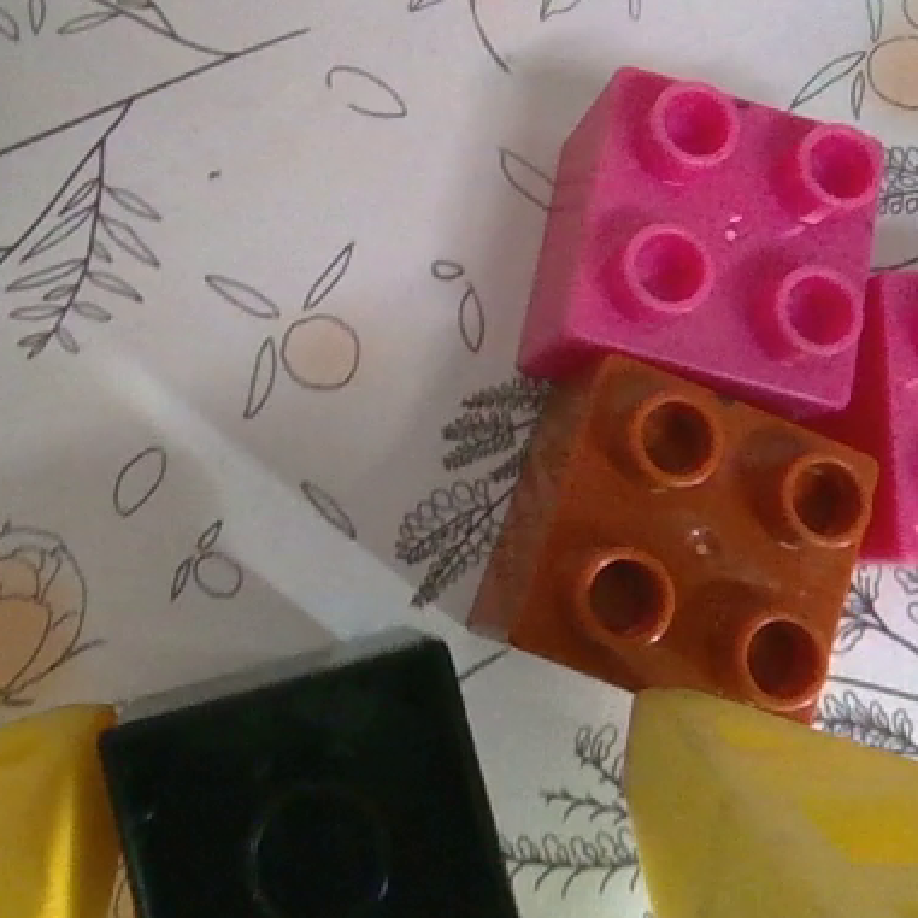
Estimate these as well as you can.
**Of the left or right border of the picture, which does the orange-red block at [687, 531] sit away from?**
left

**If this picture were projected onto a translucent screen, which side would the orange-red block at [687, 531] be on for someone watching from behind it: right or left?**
left

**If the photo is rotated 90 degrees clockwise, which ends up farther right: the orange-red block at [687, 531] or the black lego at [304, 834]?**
the orange-red block

